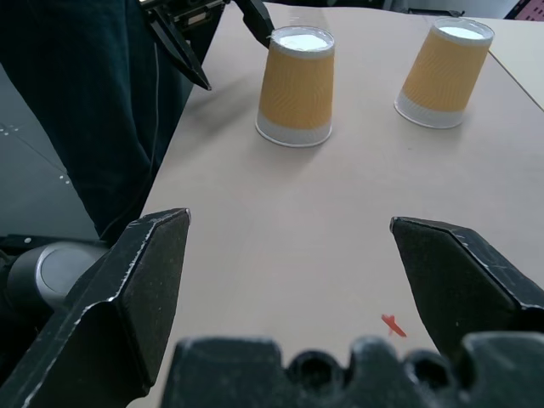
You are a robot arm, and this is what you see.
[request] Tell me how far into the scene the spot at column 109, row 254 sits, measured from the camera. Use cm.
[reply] 6.6 cm
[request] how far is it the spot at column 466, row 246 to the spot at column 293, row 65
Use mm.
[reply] 236 mm
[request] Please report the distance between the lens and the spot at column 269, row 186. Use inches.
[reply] 11.1 in
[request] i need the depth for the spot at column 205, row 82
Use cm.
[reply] 32.3 cm
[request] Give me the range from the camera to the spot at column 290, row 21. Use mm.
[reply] 522 mm
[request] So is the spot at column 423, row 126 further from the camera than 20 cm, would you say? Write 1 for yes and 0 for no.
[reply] 1
